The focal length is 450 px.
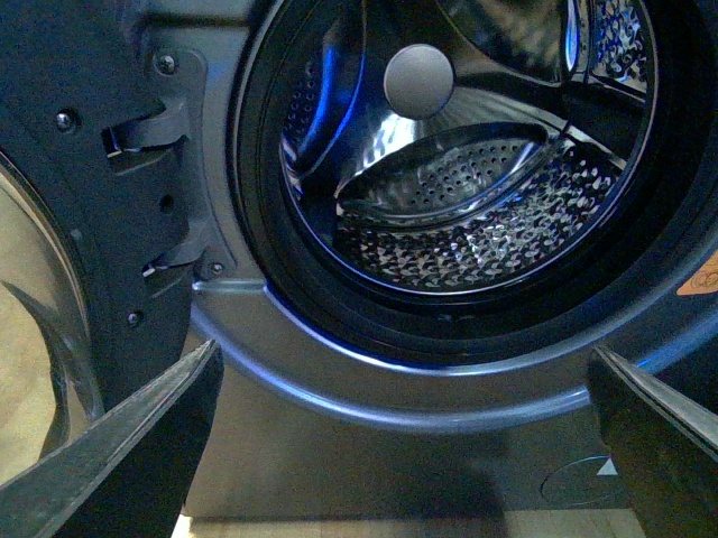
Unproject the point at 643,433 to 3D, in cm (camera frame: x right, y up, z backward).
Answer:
(5.1, -2.8, -8.0)

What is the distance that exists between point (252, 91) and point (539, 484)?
0.547 metres

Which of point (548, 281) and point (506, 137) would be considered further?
point (506, 137)

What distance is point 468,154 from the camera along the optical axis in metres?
0.760

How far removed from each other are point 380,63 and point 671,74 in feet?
1.528

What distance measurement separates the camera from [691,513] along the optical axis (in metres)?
0.071

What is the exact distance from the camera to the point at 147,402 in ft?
0.248

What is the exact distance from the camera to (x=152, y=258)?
0.282 meters

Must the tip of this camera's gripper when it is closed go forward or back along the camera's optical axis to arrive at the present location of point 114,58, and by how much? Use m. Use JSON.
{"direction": "forward", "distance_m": 0.122}

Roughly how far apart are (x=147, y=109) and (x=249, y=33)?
0.245 feet

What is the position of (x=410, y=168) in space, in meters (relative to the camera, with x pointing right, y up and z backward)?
(0.089, 0.185, -0.774)

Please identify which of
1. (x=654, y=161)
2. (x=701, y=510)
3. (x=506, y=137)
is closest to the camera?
(x=701, y=510)

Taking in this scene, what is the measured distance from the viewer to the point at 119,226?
25.1cm

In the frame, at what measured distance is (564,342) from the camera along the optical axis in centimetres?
43.6

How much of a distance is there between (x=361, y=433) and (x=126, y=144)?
0.357 meters

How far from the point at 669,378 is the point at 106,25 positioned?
0.537 metres

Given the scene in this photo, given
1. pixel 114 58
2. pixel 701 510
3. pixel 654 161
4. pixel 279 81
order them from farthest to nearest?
pixel 654 161, pixel 279 81, pixel 114 58, pixel 701 510

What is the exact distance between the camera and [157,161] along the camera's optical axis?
26.7 centimetres

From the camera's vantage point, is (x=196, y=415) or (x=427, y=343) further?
(x=427, y=343)

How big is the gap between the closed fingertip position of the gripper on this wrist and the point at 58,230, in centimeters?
19.7

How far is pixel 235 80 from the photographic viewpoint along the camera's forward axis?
276mm

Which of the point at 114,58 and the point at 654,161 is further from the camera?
the point at 654,161

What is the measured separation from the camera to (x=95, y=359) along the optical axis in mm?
259

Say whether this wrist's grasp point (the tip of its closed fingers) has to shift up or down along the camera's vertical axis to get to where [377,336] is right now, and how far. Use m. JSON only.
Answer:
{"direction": "down", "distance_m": 0.041}

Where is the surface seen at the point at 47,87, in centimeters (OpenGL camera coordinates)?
(-13.9, 8.4, -19.9)

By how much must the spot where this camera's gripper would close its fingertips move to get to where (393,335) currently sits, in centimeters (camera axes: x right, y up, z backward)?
(2.3, -4.0, -33.3)

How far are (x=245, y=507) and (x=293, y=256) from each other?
384 mm
